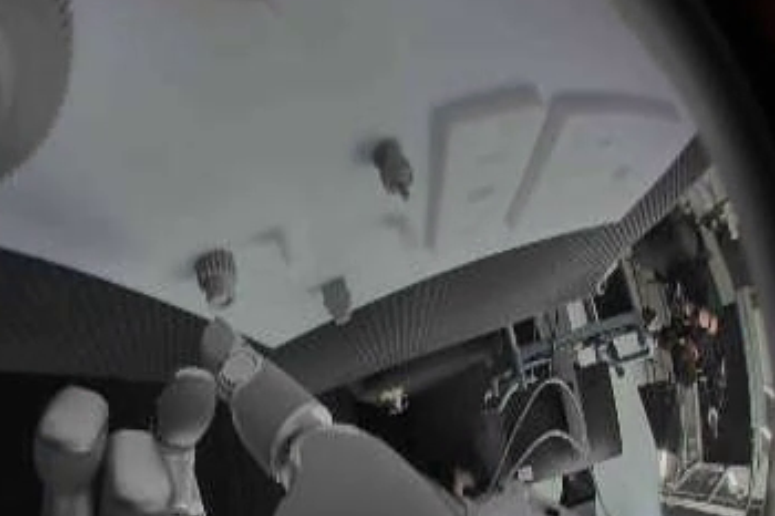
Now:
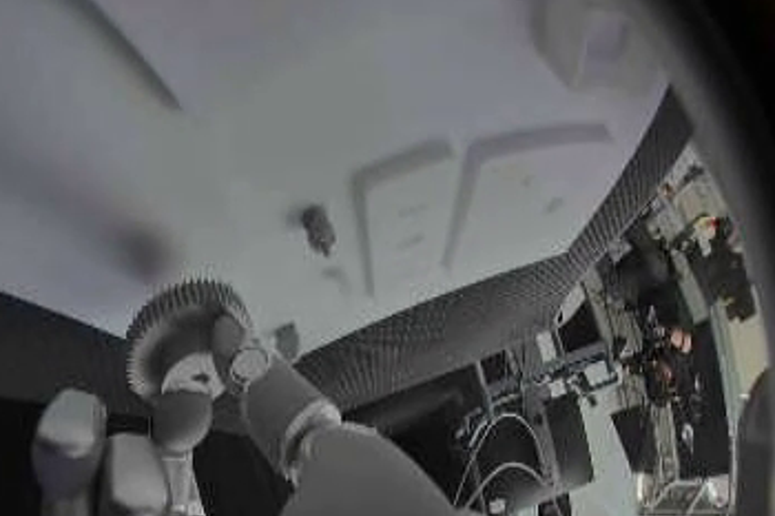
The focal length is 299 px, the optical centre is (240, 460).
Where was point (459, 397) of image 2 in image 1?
[488, 359]
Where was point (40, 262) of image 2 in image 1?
[58, 204]
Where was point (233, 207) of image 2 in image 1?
[299, 133]
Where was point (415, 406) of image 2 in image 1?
[445, 366]
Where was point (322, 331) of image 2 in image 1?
[374, 285]
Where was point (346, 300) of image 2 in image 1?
[405, 252]
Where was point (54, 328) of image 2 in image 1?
[76, 286]
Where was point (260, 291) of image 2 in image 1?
[315, 238]
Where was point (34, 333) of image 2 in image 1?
[53, 293]
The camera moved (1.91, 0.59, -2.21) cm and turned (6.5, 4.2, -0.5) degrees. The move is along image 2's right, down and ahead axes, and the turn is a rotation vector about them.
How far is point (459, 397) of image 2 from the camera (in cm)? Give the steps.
In image 1: (488, 359)
Lens distortion: too large to triangulate
Estimated depth ≈ 114.4 cm
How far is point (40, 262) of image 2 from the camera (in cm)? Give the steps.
In image 1: (58, 204)
Lens distortion: too large to triangulate
Estimated depth ≈ 11.0 cm
